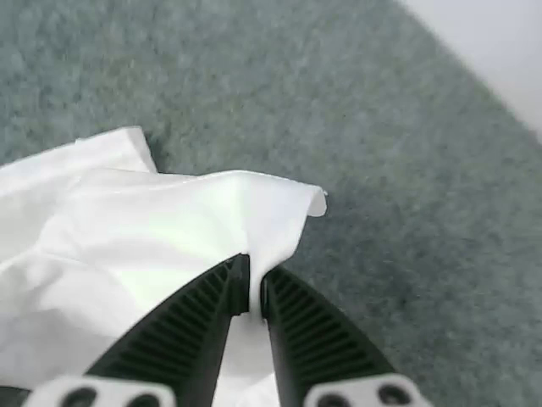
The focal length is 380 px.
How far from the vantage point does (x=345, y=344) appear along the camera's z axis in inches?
3.61

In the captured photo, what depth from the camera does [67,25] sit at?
26.6 centimetres

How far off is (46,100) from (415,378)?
1.064ft

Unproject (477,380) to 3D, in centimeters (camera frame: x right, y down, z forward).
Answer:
(14.9, 13.3, 28.9)

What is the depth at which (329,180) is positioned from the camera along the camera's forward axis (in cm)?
28.8

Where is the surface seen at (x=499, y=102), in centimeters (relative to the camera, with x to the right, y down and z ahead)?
(18.6, -8.6, 32.4)

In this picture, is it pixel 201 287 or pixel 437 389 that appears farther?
pixel 437 389

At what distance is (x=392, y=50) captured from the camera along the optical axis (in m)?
0.311

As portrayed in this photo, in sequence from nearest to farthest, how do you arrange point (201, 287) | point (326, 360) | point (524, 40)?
point (326, 360)
point (201, 287)
point (524, 40)

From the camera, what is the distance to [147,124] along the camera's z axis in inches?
10.57

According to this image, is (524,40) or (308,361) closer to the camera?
(308,361)

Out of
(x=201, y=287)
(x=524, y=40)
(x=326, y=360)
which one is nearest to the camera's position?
(x=326, y=360)

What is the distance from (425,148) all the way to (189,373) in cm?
27.4

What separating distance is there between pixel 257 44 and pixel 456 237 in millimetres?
214

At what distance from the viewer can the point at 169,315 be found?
0.100 metres

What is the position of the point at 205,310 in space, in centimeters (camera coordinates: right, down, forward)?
(-2.0, 2.9, 10.4)

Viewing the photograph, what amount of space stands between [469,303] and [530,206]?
99 millimetres

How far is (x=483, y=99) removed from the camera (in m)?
0.322

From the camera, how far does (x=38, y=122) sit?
0.255 metres

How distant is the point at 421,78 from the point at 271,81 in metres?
0.125

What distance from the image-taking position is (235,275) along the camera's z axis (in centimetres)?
12.2

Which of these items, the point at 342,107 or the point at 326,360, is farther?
the point at 342,107

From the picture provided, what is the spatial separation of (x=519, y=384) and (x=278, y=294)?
11.04 inches
